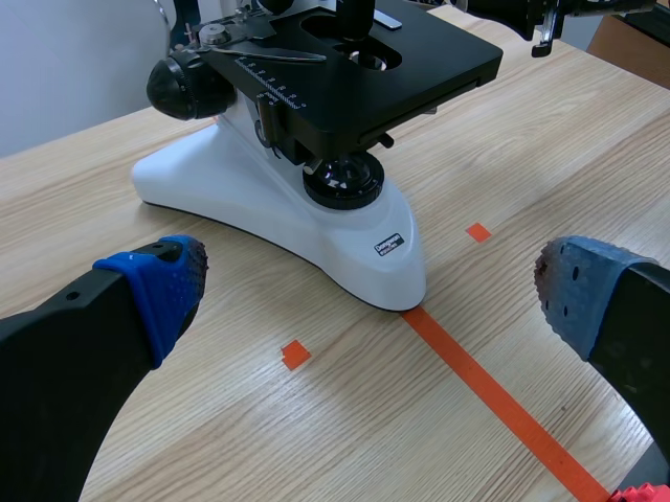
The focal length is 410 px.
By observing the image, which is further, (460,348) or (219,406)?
(460,348)

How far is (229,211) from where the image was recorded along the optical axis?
35.8 cm

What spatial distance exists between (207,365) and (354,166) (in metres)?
0.187

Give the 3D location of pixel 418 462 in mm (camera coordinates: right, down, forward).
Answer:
(53, 136, 271)

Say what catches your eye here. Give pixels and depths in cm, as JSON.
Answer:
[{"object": "matching knob", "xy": [187, 85], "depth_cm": 29.4}]

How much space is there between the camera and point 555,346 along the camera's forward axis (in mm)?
325

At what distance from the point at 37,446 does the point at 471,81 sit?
27.2cm

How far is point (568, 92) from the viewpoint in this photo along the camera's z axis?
21.98 inches

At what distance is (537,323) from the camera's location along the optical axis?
0.337 m

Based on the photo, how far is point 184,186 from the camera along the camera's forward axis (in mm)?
367

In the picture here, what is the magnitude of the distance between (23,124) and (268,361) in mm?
1142

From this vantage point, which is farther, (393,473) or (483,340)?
(483,340)

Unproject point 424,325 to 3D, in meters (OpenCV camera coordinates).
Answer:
(0.069, 0.055, 0.333)

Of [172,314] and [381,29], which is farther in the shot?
[381,29]

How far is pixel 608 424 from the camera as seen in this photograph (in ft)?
0.946

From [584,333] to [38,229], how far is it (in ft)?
1.495

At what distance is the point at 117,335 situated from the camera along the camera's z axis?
82 mm

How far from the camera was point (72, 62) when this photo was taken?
1.108m
